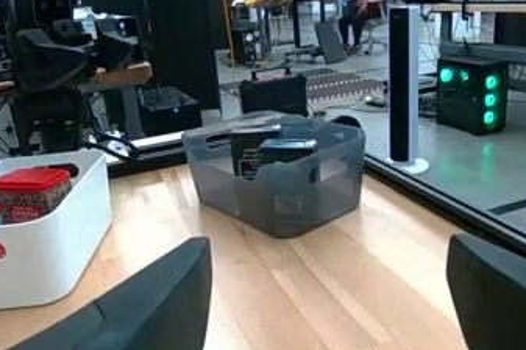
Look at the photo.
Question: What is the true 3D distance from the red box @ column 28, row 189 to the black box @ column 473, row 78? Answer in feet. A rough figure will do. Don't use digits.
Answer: twelve feet

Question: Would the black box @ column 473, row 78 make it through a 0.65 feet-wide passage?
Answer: no

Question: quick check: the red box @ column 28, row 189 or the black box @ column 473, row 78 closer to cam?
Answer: the red box

